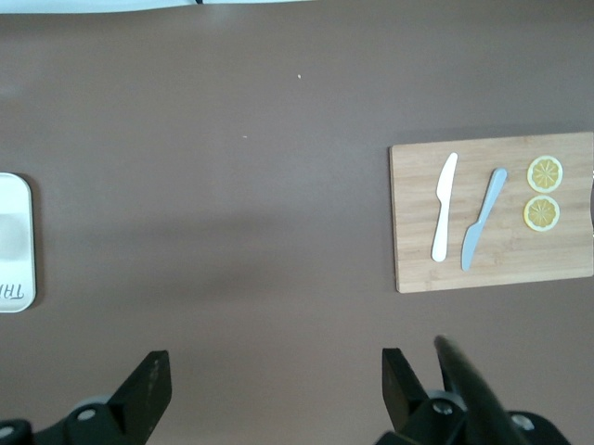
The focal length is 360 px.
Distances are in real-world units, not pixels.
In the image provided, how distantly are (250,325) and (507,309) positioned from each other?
43.4 cm

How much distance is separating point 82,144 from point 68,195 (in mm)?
84

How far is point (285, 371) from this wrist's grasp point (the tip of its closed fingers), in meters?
0.474

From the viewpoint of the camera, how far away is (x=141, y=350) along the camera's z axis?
0.588 m

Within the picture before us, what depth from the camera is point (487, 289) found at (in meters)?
0.599

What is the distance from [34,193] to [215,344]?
0.374m

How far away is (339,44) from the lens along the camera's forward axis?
0.557 m

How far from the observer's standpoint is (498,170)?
0.563 m

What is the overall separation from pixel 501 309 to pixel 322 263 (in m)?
0.315

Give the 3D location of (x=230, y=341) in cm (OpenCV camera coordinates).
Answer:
(-11.3, 19.5, 59.2)

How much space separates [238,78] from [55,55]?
28.1 centimetres

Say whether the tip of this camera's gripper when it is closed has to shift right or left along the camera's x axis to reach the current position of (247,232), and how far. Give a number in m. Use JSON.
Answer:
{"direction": "left", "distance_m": 0.072}

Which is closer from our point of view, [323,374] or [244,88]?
[244,88]

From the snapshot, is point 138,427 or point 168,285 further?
point 168,285

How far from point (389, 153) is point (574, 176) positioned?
0.982 feet

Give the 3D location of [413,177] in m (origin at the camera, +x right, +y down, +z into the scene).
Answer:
(0.180, -0.073, 0.563)

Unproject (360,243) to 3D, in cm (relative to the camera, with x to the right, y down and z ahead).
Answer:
(10.0, 3.2, 58.6)

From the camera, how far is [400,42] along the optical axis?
1.838 ft

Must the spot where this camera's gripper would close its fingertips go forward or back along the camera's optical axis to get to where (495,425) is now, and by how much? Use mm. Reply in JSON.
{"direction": "back", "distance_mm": 71}

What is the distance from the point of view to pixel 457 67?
56.6 centimetres

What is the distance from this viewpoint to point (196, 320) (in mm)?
587

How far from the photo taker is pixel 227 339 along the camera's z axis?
59.1cm

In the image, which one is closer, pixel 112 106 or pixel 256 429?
pixel 112 106

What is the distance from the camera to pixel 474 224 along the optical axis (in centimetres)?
57.2

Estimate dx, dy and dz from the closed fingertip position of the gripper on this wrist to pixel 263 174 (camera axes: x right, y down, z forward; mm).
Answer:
(-46, -138, 408)
